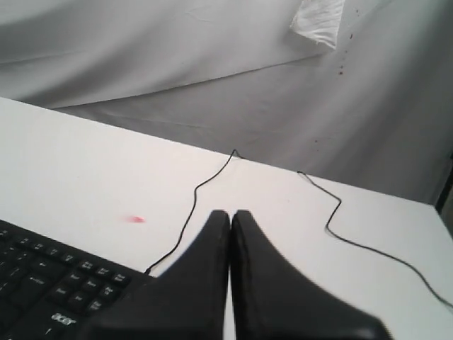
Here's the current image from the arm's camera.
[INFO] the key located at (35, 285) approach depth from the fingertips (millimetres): 163
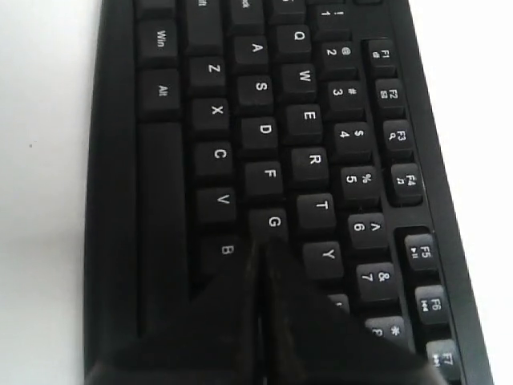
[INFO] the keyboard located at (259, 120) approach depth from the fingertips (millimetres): 58
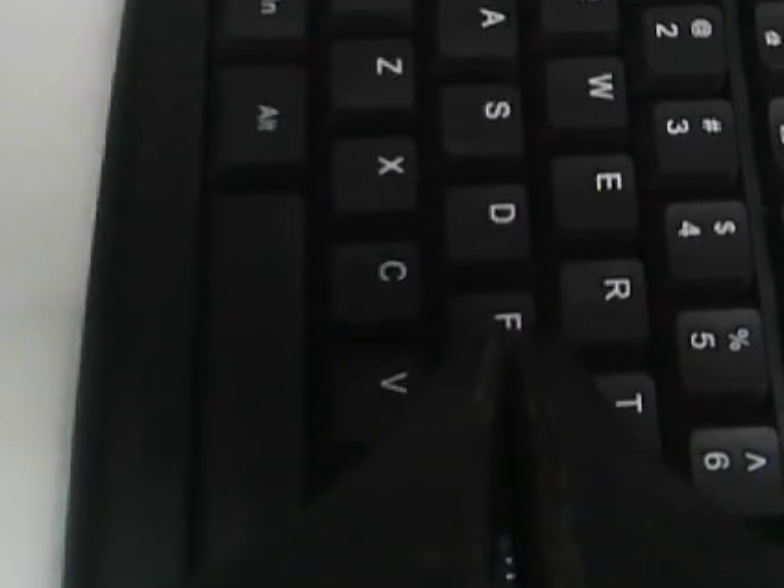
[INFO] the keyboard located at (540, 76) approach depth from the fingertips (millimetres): 61
